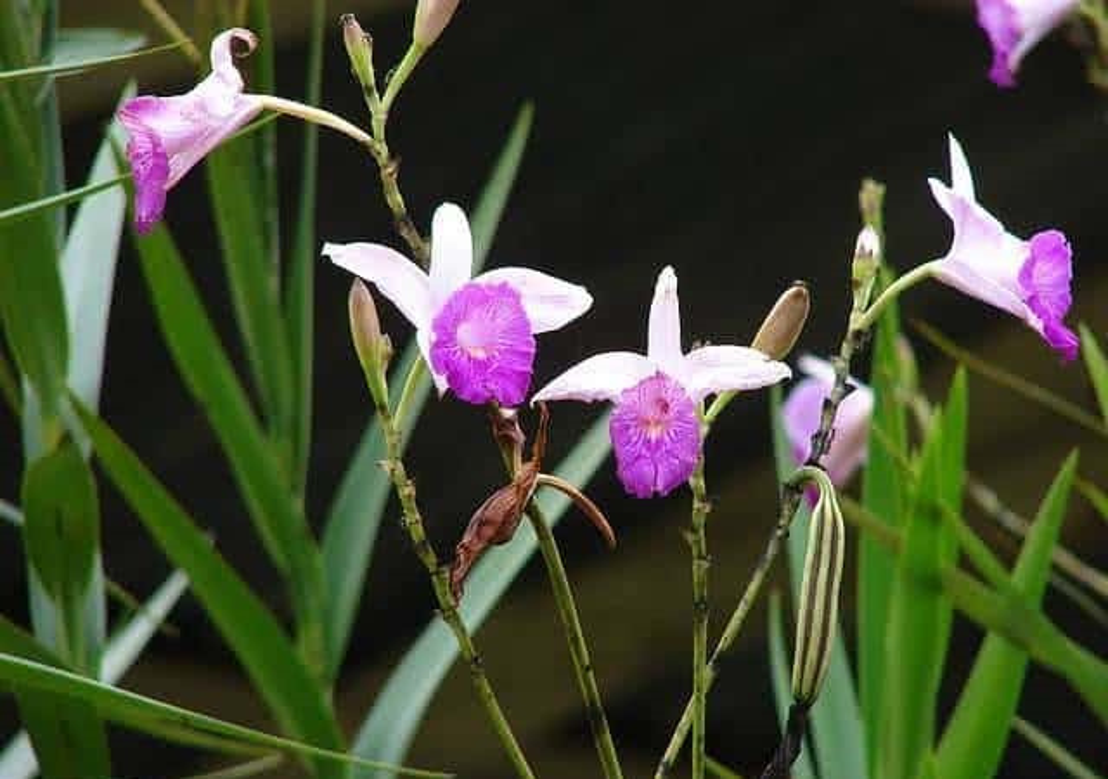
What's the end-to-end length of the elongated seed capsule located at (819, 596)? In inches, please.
2.3 inches
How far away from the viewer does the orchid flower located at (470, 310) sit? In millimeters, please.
660 millimeters
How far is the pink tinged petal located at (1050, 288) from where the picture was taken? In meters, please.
0.697 meters
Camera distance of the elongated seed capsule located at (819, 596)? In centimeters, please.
67.9 centimeters
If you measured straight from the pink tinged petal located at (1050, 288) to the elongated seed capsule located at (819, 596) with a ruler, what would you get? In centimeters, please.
10.4 centimeters
